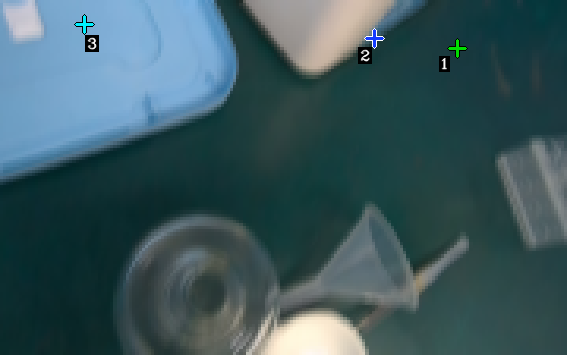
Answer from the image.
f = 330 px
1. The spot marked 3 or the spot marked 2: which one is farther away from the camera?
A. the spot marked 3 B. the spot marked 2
B.
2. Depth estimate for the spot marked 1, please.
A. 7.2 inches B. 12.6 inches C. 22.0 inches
B.
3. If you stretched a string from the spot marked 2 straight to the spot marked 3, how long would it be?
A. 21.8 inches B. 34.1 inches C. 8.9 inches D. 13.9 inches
C.
